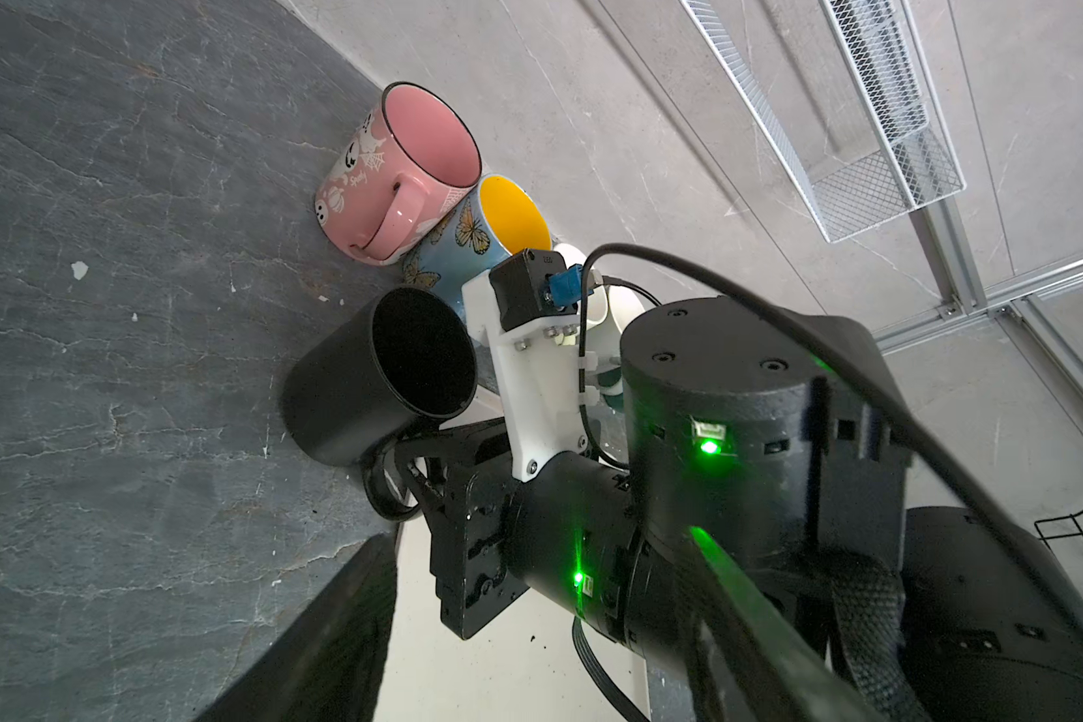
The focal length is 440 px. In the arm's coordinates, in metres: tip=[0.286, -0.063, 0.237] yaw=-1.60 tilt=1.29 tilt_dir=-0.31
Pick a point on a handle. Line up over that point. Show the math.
Handle: at (410, 193)
Where the gripper would land: (216, 651)
Error right in the image ≈ -0.011 m (measured in the arm's xy plane; from this camera angle, the point appears right of the landing spot)
Error up in the image ≈ 0.220 m
Image right, in the arm's axes = (cos(yaw), sin(yaw)) = (cos(-1.60), sin(-1.60)) = (-0.029, -1.000)
Image up, in the arm's axes = (-sin(yaw), cos(yaw)) = (1.000, -0.029)
Move = error right × image right + error up × image up = -0.011 × (-0.029, -1.000) + 0.220 × (1.000, -0.029) = (0.220, 0.005) m
New position = tip + move = (0.286, -0.063) + (0.220, 0.005) = (0.506, -0.058) m
Length of the move = √(0.220² + 0.005²) = 0.220 m
Lined up already (within 0.02 m)? 0.220 ≥ 0.02, so no
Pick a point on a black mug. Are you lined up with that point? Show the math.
Black mug: at (384, 381)
Where the gripper would land: (216, 651)
Error right in the image ≈ 0.007 m
Error up in the image ≈ 0.100 m
Image right, in the arm's axes = (cos(yaw), sin(yaw)) = (cos(-1.60), sin(-1.60)) = (-0.029, -1.000)
Image up, in the arm's axes = (-sin(yaw), cos(yaw)) = (1.000, -0.029)
Move = error right × image right + error up × image up = 0.007 × (-0.029, -1.000) + 0.100 × (1.000, -0.029) = (0.100, -0.010) m
New position = tip + move = (0.286, -0.063) + (0.100, -0.010) = (0.386, -0.073) m
Length of the move = √(0.100² + (-0.010)²) = 0.100 m
Lined up (within 0.02 m)? 0.100 ≥ 0.02, so no
